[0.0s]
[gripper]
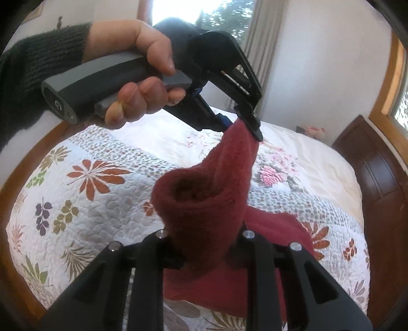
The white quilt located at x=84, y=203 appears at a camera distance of 11.0 inches.
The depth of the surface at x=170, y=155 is 29.4 inches.
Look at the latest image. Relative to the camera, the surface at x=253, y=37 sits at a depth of 40.4 inches.
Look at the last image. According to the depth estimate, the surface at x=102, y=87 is 3.0 inches from the camera.
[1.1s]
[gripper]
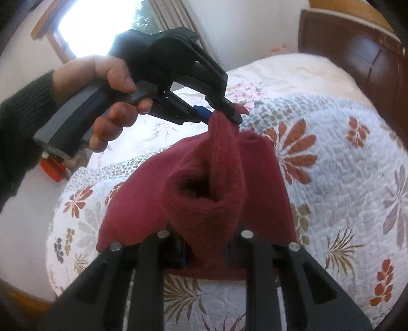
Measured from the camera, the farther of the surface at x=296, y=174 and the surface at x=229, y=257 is the surface at x=296, y=174.
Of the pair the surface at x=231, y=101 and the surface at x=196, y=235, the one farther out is the surface at x=231, y=101.
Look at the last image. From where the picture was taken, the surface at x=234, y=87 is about 30.9 inches away.
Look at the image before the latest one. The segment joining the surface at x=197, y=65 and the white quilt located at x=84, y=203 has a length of 14.4 inches.
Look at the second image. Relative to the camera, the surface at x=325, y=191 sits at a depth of 8.5 inches.
